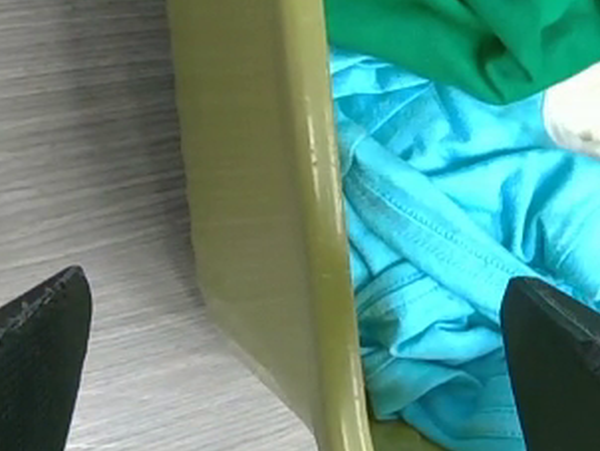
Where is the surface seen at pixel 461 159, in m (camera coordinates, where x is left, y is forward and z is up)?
(-0.057, 0.275, 0.023)

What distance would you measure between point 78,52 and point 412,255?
14.5cm

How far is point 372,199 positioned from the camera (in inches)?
10.14

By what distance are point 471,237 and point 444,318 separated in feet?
0.099

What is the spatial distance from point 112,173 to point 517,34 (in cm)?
15.8

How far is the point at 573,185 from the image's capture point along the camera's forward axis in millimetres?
278

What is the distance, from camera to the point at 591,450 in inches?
4.18

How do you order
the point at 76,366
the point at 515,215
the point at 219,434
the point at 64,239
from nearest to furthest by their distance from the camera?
1. the point at 76,366
2. the point at 515,215
3. the point at 64,239
4. the point at 219,434

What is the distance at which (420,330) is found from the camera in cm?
26.9

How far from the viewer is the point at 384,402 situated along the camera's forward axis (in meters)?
0.266

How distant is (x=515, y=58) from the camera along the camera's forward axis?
254 mm

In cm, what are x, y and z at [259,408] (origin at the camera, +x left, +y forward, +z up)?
(1.7, 34.0, -7.9)

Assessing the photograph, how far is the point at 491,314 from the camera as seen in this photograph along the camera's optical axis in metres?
0.270

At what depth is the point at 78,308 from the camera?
145 mm

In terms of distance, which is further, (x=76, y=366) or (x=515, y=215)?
(x=515, y=215)

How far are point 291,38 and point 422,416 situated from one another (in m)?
0.163

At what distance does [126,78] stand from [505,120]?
0.145 m

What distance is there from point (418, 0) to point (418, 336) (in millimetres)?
113

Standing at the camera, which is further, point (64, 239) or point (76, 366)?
point (64, 239)

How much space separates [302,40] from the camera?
13.9cm

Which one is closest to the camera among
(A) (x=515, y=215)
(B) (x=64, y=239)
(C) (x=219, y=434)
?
(A) (x=515, y=215)

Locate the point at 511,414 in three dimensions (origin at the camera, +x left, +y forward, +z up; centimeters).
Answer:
(-6.7, 24.7, -6.0)
